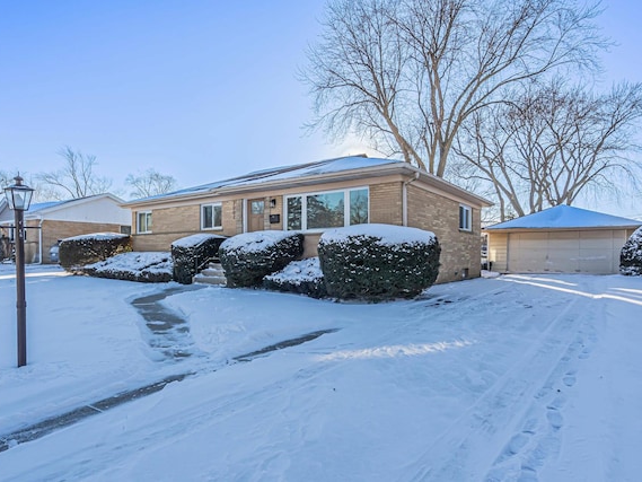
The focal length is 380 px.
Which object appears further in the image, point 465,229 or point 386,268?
point 465,229

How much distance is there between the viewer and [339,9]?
58.0ft

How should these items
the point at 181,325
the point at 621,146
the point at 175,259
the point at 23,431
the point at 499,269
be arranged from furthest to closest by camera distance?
1. the point at 621,146
2. the point at 499,269
3. the point at 175,259
4. the point at 181,325
5. the point at 23,431

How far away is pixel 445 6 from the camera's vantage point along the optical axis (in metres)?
16.7

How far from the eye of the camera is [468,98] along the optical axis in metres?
19.0

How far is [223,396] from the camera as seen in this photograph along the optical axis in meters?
3.35

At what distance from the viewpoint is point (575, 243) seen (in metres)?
17.4

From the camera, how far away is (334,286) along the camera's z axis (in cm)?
811

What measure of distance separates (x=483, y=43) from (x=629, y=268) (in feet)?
38.3

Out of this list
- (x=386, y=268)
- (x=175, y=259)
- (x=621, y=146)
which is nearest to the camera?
(x=386, y=268)

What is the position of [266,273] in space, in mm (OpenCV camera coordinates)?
(-1453, 878, 10075)

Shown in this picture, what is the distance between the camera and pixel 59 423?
2.97m

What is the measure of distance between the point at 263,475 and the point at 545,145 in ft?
97.3

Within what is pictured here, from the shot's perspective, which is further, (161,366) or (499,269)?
(499,269)

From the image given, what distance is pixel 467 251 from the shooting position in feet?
46.3

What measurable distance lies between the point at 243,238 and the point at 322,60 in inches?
482

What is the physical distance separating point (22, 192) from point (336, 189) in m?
7.48

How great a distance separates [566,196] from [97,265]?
95.0 feet

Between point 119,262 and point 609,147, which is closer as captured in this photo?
point 119,262

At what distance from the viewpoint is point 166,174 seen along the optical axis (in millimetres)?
49087

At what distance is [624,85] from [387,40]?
15526mm

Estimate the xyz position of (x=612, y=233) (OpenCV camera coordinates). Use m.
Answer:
(13.17, -0.35, 16.81)

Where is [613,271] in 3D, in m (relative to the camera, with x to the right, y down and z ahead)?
(13.13, 1.37, 16.70)
